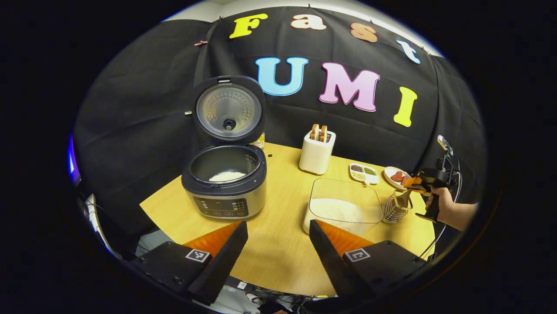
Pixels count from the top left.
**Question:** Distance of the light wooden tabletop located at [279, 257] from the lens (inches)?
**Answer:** 10.3 inches

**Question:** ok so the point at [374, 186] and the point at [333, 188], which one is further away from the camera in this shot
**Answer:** the point at [374, 186]

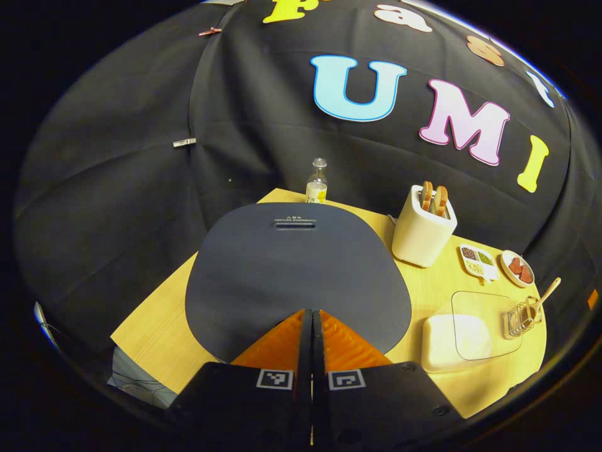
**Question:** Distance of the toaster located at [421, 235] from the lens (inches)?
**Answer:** 16.1 inches

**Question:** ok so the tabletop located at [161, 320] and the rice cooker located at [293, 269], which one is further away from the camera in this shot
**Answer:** the tabletop

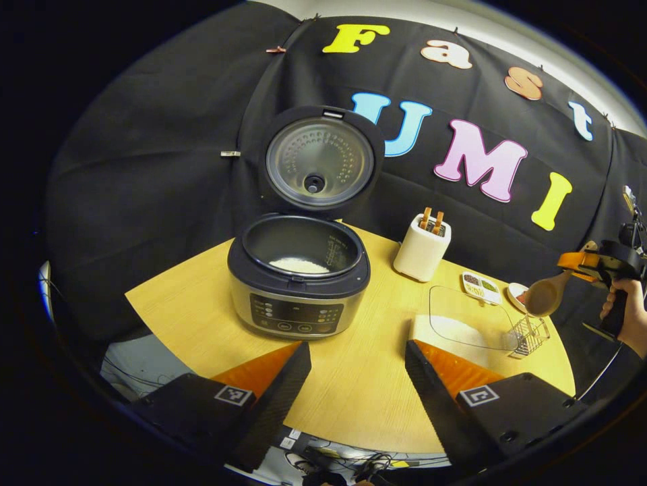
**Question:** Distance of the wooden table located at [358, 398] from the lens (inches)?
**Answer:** 9.8 inches

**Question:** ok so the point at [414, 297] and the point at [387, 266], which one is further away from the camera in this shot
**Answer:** the point at [387, 266]

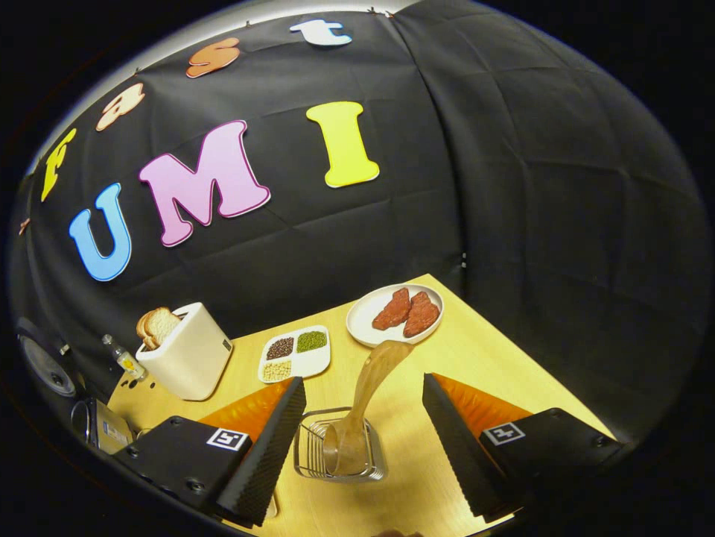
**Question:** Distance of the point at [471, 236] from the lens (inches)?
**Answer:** 30.2 inches

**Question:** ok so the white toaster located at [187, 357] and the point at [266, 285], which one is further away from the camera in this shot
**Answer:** the point at [266, 285]

